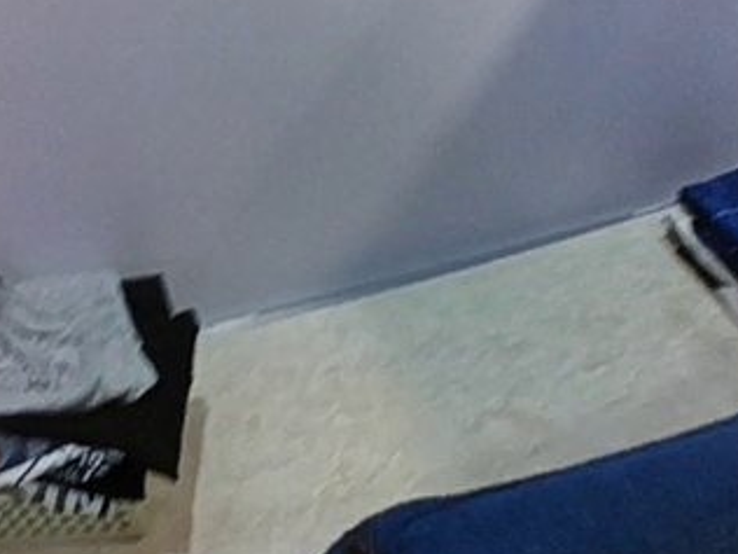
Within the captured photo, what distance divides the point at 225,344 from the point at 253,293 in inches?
2.53

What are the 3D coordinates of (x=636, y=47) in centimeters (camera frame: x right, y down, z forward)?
(29.4, -24.6, 81.0)

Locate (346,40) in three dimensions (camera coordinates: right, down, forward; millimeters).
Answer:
(-20, -209, 686)

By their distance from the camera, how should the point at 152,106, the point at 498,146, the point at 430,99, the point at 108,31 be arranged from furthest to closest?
the point at 498,146, the point at 430,99, the point at 152,106, the point at 108,31

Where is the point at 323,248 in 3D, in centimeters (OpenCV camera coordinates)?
(-4.7, -2.9, 81.8)

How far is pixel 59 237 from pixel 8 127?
0.398 feet

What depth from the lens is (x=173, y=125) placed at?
67.7cm

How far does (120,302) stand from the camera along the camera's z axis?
2.239ft

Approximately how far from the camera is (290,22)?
656 mm

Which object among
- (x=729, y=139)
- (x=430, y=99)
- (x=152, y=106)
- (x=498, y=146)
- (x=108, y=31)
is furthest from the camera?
(x=729, y=139)

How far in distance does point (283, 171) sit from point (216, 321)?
0.180 meters

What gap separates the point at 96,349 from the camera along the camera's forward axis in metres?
0.607

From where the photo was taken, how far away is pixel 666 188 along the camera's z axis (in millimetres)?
963

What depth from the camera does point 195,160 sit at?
2.309 feet

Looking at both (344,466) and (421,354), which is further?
(421,354)

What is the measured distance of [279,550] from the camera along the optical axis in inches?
24.08

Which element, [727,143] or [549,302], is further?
[727,143]

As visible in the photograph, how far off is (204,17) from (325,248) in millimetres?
283

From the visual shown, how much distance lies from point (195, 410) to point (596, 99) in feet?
1.742

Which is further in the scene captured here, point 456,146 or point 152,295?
point 456,146

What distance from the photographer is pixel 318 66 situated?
2.274ft

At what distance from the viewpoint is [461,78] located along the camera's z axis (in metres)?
0.753

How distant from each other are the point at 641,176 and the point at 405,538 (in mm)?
917
